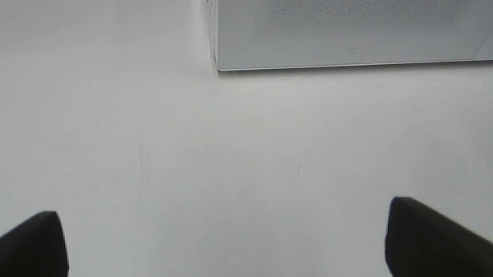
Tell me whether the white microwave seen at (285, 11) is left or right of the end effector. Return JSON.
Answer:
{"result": "right"}
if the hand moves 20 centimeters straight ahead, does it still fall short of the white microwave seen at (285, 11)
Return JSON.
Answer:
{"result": true}
